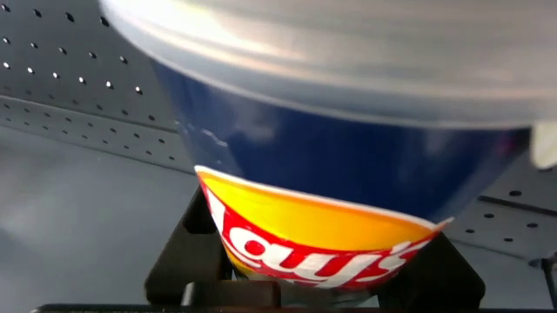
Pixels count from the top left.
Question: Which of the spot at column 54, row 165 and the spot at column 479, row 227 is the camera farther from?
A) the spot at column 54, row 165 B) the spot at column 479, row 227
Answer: A) the spot at column 54, row 165

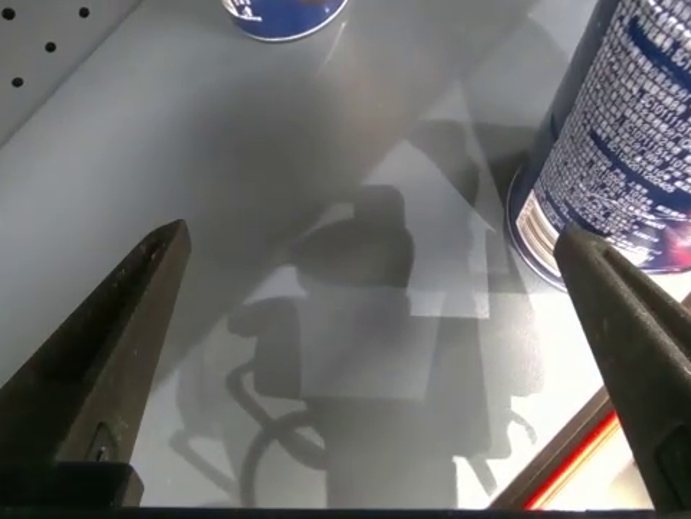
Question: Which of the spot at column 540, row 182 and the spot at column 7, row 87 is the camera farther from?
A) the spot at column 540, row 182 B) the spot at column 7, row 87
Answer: B) the spot at column 7, row 87

